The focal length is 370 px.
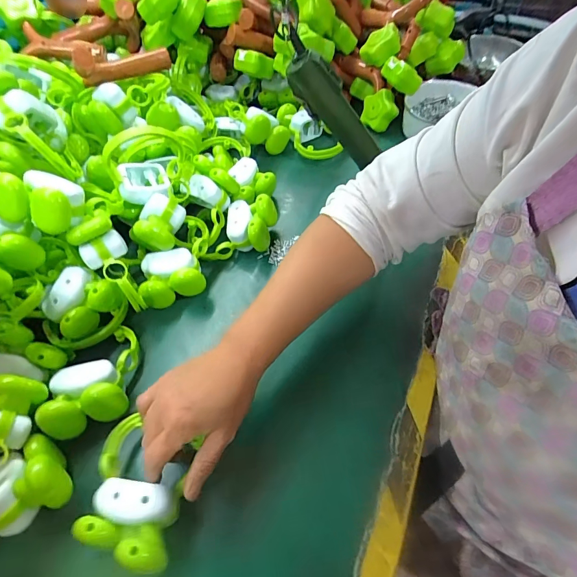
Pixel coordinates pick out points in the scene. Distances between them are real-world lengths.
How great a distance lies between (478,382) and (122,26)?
0.728m

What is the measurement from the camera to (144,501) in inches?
12.78

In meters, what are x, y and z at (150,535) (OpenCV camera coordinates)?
(-0.117, 0.208, 0.311)

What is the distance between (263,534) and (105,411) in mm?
206

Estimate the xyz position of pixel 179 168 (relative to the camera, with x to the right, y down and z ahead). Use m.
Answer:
(-0.146, -0.161, 0.498)

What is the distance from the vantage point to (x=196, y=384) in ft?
1.102

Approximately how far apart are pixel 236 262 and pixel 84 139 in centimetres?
28.4

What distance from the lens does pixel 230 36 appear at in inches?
23.17

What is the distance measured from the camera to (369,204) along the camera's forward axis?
0.363 m

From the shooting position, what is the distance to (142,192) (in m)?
0.480

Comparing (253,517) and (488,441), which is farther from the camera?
(253,517)

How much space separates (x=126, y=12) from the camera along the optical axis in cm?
57.1

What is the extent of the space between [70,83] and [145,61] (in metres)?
0.112

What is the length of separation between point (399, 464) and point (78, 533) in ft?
0.967

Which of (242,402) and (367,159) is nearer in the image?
(242,402)

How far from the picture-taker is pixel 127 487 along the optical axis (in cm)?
33.2

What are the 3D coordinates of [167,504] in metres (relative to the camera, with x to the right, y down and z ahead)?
(-0.108, 0.192, 0.329)

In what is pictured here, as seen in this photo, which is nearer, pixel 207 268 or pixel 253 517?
pixel 253 517

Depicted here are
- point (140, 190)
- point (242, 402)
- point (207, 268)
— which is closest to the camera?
point (242, 402)

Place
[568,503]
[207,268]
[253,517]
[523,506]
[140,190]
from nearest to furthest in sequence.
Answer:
[568,503]
[523,506]
[253,517]
[140,190]
[207,268]

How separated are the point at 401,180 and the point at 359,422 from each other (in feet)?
0.889

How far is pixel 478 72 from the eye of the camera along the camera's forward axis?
651 millimetres

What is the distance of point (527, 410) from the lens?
241 millimetres
